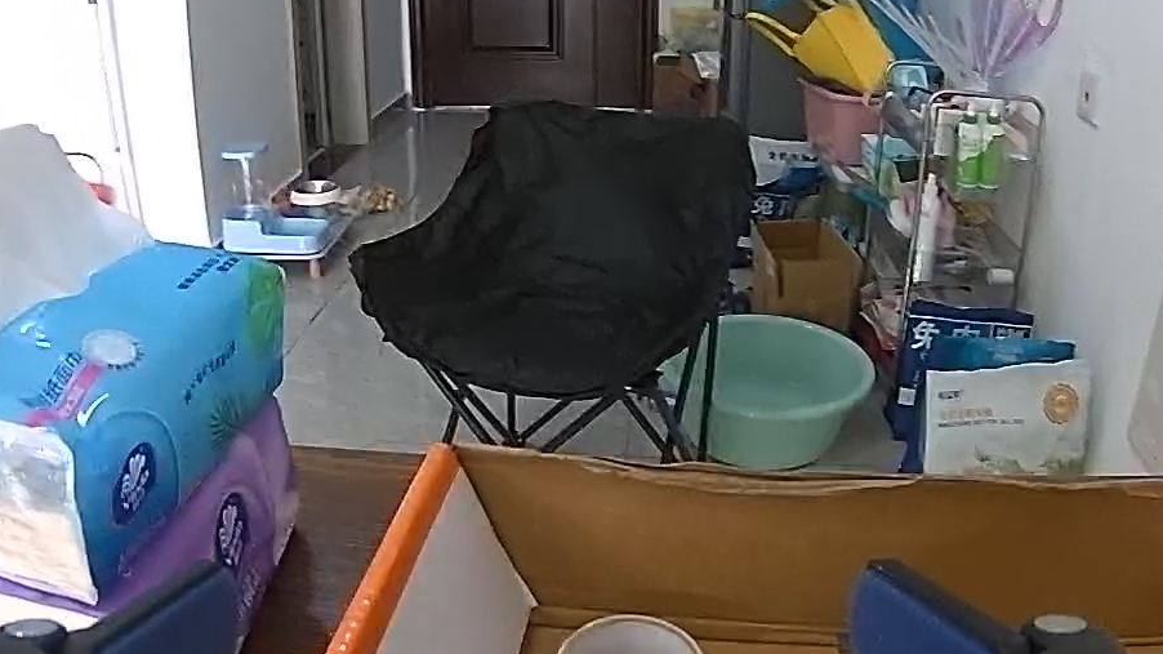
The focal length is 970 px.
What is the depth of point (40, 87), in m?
2.351
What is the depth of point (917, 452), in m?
1.466
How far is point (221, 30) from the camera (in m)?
2.520
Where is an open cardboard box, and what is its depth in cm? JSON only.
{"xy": [876, 524], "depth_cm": 27.9}
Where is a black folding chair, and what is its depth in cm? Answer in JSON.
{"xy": [566, 259], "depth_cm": 150.3}
